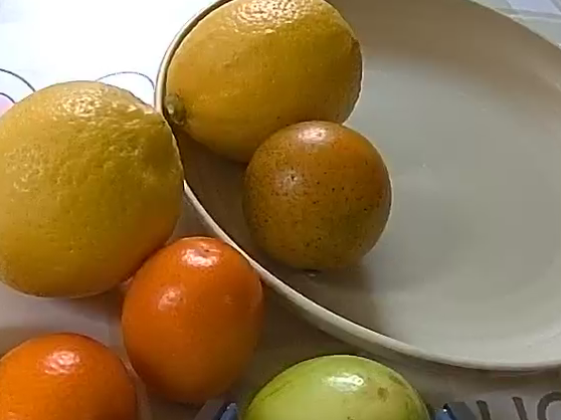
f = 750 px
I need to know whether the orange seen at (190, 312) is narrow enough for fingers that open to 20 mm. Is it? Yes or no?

no

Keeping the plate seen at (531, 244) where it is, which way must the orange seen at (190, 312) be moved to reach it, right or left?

right

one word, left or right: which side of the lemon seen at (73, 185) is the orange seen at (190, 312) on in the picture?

right

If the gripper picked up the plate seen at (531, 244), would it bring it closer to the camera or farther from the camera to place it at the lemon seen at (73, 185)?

closer

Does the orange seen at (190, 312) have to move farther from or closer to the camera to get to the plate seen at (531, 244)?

farther

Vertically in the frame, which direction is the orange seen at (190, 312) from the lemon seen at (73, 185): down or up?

down

